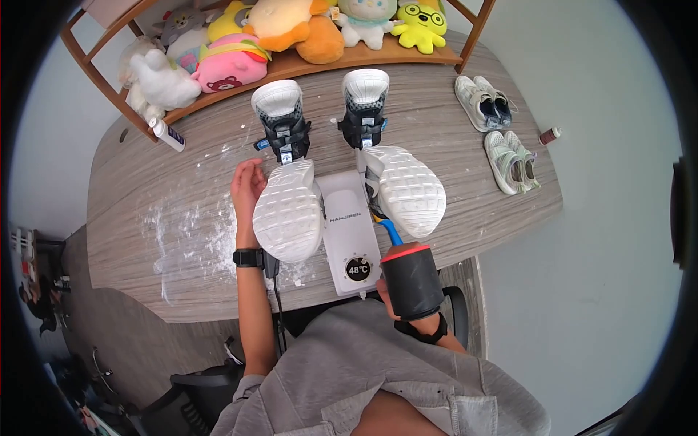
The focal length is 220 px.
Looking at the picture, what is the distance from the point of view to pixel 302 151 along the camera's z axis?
34.1 centimetres

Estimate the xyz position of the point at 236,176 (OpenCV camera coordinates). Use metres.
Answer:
(-0.226, -0.075, 0.400)

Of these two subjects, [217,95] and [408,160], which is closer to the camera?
[408,160]

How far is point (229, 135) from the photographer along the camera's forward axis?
479mm

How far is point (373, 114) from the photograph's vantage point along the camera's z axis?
0.314m

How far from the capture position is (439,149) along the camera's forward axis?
0.507 meters

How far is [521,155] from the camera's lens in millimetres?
458

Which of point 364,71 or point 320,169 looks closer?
point 364,71

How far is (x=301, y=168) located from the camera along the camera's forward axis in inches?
11.54

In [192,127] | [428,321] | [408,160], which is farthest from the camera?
[192,127]

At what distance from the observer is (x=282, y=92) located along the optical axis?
0.788 feet

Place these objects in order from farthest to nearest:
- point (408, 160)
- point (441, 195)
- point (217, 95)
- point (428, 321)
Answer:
point (217, 95)
point (428, 321)
point (408, 160)
point (441, 195)

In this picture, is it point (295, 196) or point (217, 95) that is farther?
point (217, 95)

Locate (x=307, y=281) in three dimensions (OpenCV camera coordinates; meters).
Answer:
(-0.086, 0.139, 0.438)

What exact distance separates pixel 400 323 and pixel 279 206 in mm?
331

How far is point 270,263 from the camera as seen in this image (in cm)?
40.2

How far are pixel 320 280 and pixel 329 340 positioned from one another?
0.415 feet

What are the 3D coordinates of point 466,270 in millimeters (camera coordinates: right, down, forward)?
(773, 373, 1296)

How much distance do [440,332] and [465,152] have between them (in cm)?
43.6

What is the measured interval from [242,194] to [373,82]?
0.963ft

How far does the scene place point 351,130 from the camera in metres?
0.337

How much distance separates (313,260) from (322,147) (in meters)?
0.249

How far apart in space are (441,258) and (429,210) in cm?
29.0
